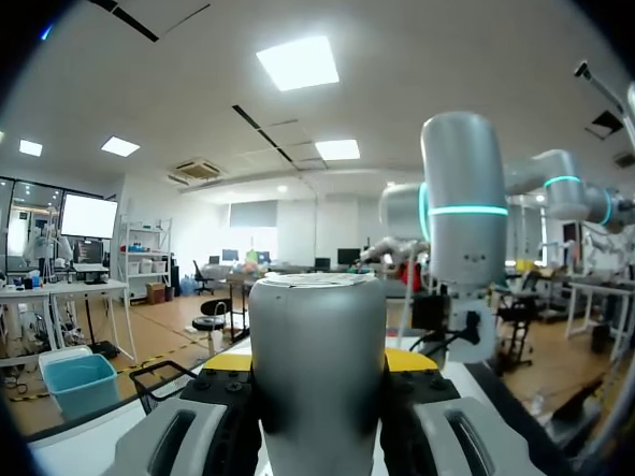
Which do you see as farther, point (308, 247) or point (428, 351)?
point (308, 247)

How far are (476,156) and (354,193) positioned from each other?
4.89m

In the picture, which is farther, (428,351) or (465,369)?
(465,369)

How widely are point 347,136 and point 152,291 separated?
4276 millimetres

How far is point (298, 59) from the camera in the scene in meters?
1.45

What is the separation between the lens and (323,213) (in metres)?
5.04

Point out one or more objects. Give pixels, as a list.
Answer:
- probe (319, 385)

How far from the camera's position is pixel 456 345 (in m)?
0.19

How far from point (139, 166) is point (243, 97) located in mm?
2791

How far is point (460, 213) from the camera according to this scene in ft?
0.62

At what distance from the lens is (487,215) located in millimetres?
177

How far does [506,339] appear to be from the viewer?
5.629 ft

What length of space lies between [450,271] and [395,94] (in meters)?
2.39

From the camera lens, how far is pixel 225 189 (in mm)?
4805

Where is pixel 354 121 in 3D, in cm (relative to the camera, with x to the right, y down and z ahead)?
(44.1, -145.1, 254.9)

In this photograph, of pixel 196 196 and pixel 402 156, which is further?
pixel 196 196

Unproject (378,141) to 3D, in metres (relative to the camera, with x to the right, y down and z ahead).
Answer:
(0.863, -1.398, 2.979)

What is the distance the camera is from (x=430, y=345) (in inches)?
8.44
